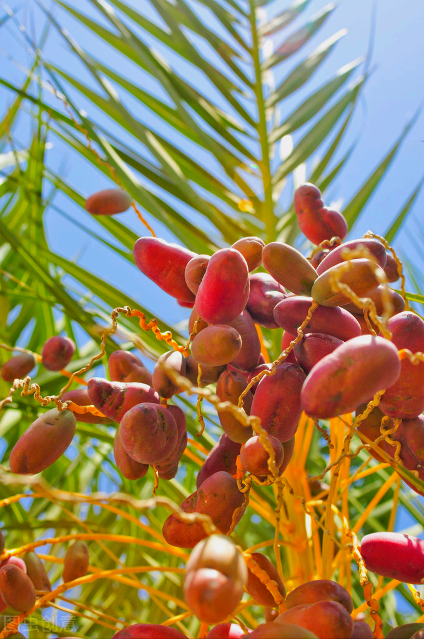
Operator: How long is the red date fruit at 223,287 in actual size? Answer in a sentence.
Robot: I'd put the red date fruit at 223,287 at 1.3in.
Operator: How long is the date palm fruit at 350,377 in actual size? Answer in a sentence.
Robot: I'd put the date palm fruit at 350,377 at 1.5in.
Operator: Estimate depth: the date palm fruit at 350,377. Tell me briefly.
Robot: 11.7in.
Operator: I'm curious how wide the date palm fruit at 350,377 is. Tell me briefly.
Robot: Something like 0.8in.
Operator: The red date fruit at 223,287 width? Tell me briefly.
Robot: 0.8in, roughly.
